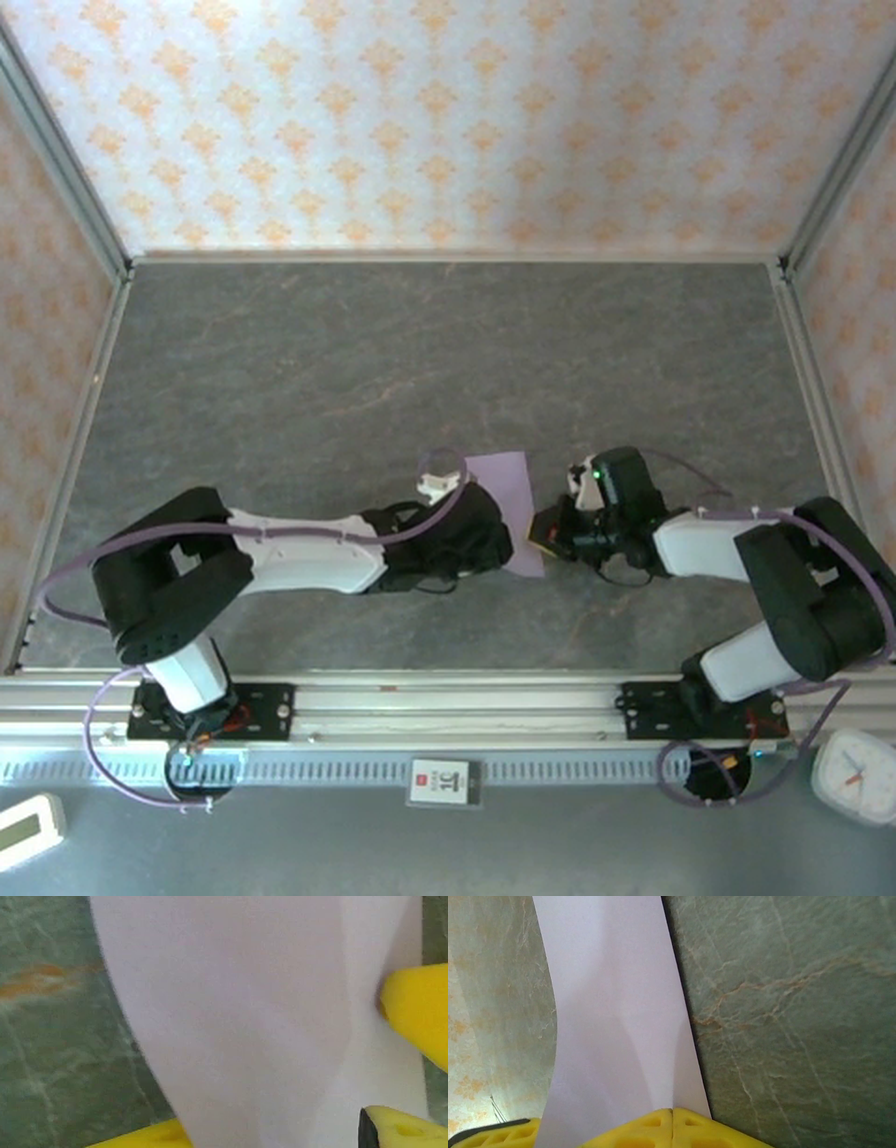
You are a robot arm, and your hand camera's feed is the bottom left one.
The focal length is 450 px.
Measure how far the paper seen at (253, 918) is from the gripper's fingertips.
The fingertips are 5.0 centimeters from the paper seen at (253, 918).
